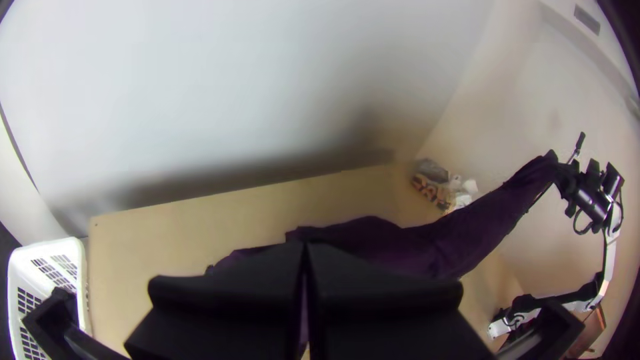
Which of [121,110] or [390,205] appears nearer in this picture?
[121,110]

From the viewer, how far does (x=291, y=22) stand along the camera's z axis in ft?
1.508

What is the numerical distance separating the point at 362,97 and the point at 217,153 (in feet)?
1.732

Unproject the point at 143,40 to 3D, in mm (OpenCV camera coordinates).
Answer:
(-359, -323, 344)

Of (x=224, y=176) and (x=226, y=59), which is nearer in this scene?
(x=226, y=59)

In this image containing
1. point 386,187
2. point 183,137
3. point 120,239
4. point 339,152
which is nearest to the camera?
point 120,239

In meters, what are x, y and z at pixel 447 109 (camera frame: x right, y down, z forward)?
(0.772, -0.407, 1.019)

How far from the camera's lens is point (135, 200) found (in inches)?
26.18

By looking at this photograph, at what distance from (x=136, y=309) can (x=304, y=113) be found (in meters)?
0.699

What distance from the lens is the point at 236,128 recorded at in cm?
64.9

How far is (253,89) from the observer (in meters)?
0.575

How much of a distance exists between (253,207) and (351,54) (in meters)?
0.517

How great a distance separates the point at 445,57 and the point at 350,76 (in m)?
0.495

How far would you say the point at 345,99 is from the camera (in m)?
0.728

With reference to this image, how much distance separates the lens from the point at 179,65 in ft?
1.432

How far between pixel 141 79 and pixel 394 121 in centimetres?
94.6

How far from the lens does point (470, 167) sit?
3.327 feet

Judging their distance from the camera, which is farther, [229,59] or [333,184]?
[333,184]

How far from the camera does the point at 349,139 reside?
2.956ft

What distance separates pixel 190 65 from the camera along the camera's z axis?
1.476 feet

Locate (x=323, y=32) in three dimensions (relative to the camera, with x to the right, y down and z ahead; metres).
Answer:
(0.050, -0.401, 0.510)

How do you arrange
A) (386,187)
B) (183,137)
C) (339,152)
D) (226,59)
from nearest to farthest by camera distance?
(226,59)
(183,137)
(386,187)
(339,152)

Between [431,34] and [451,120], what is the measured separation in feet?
1.845
